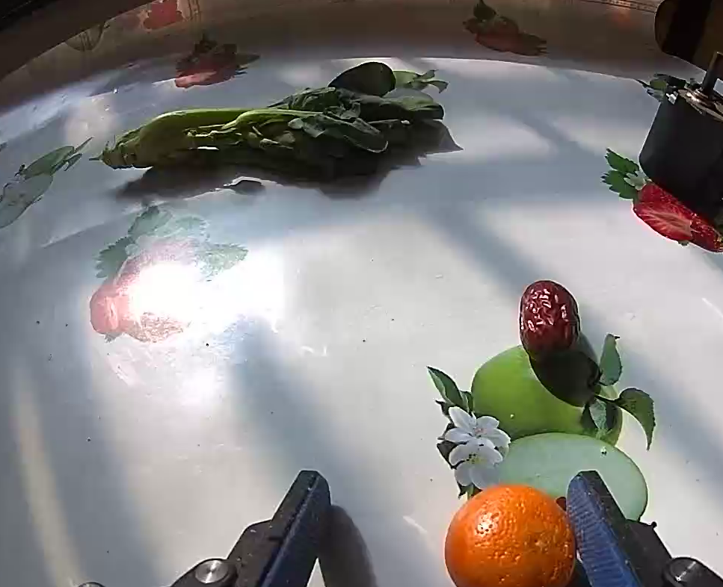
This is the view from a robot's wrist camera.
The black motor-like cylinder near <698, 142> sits 18.9 cm from the camera.
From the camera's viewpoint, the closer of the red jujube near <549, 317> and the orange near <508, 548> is the orange.
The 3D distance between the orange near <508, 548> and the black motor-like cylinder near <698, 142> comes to 22.9 cm.
